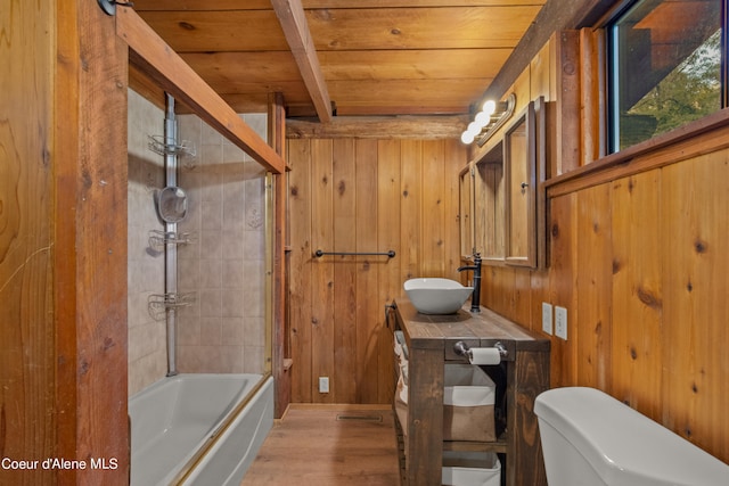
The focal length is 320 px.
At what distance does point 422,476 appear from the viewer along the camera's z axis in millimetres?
1222

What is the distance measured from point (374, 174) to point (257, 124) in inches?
35.0

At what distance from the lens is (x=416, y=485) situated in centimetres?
123

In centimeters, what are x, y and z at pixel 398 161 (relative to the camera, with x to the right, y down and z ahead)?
(25, -61, 236)

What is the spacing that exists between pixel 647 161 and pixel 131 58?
55.2 inches

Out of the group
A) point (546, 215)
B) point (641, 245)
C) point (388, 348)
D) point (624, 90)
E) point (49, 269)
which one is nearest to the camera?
point (49, 269)

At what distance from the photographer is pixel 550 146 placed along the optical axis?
1.29 metres

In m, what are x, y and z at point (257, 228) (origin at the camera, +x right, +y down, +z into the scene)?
(-0.74, -0.10, 2.19)

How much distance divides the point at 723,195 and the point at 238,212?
2.23 meters

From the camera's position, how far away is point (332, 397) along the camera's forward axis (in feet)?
7.70

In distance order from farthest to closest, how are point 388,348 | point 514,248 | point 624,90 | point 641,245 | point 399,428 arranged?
point 388,348
point 399,428
point 514,248
point 624,90
point 641,245

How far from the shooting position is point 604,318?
3.25ft

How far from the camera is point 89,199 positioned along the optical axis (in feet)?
2.31

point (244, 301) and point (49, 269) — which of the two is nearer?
point (49, 269)

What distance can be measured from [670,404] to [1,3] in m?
1.73

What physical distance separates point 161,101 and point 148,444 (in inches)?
83.7

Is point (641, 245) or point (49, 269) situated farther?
point (641, 245)

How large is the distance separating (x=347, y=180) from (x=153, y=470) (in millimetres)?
2082

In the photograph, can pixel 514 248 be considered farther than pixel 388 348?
No

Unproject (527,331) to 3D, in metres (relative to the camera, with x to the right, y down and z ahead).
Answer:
(0.71, 0.39, 1.37)

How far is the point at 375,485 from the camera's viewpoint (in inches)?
63.4

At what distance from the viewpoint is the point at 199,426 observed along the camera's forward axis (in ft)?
6.61

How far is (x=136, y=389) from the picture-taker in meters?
1.89
